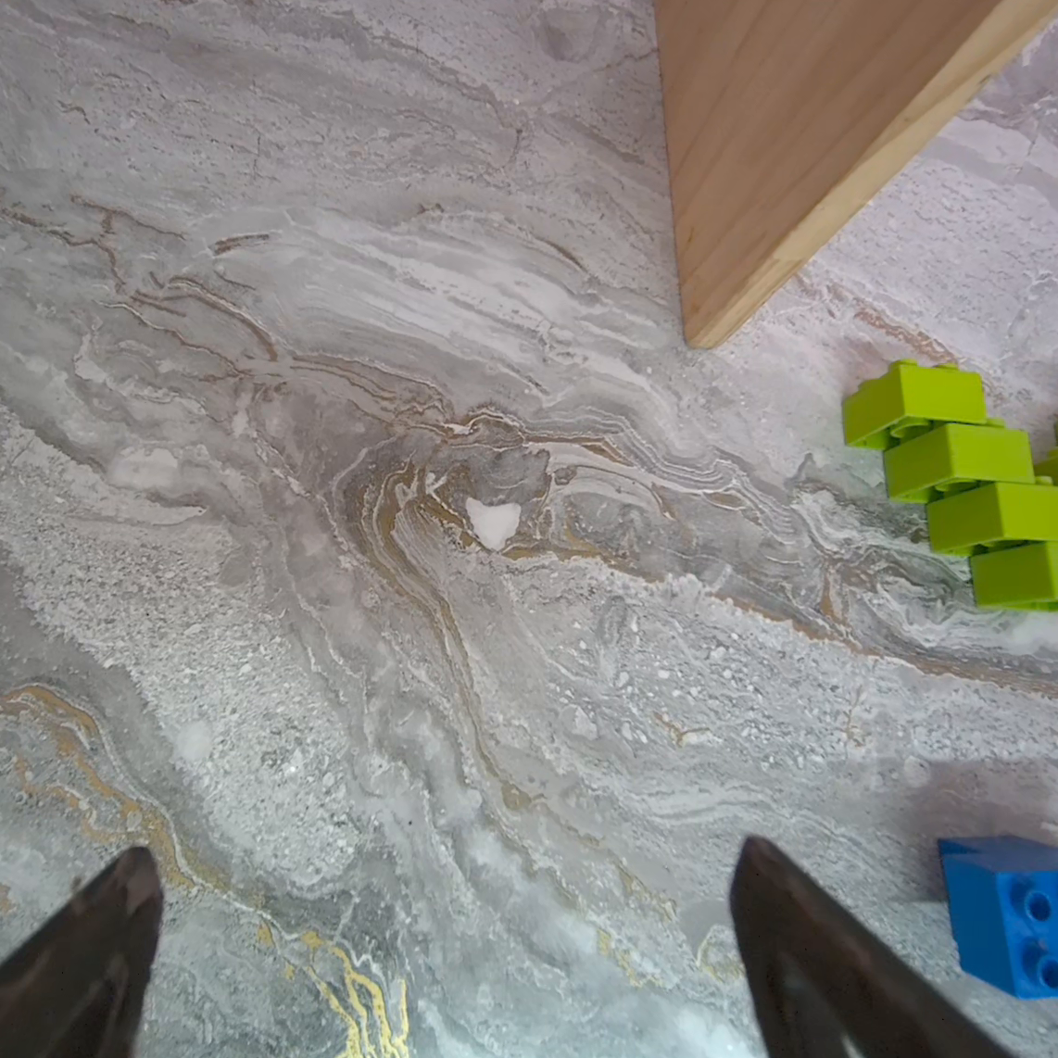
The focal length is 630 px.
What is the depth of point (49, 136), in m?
0.255
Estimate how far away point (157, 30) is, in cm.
27.1
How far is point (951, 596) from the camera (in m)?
0.246
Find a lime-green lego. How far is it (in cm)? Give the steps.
Pixel: (915, 398)
Endpoints: (900, 360), (919, 432)
Span in the image = √((919 − 900)² + (432 − 360)²) = 74 px
Physical span ≈ 2.7 cm
Depth = focal length × physical span ÷ span in the image = 630 × 2.7 ÷ 74 = 23.0 cm
